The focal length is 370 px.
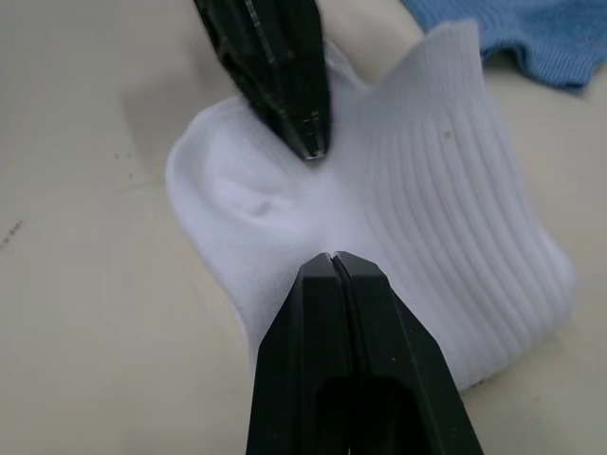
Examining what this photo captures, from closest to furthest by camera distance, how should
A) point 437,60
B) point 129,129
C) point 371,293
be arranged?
point 371,293 < point 437,60 < point 129,129

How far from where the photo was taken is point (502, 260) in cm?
9.1

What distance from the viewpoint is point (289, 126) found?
0.118 m

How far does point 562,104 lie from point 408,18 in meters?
0.083

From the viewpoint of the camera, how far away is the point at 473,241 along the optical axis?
0.307 ft

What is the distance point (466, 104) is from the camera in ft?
0.311

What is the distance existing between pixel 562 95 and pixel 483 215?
10.7cm

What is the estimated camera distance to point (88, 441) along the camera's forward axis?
0.092 metres

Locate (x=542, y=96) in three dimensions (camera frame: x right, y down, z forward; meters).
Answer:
(0.102, -0.055, 0.157)

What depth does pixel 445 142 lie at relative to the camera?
0.097 meters

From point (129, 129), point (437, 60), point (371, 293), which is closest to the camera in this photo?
point (371, 293)

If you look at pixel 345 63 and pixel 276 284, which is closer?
pixel 276 284

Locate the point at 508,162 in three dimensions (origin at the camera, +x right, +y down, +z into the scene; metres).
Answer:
(0.051, -0.016, 0.093)

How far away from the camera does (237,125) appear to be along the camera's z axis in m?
0.131

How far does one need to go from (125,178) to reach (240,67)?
0.057m

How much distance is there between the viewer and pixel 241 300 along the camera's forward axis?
100 mm

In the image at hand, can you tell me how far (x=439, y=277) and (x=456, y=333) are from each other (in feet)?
0.047

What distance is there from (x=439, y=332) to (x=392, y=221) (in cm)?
3.2

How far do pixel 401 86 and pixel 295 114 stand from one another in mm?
33

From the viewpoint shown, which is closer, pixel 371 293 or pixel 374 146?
pixel 371 293

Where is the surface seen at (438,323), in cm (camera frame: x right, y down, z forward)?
(3.4, 2.5, 9.4)

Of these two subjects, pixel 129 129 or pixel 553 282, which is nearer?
pixel 553 282

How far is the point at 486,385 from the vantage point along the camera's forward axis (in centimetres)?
9.8
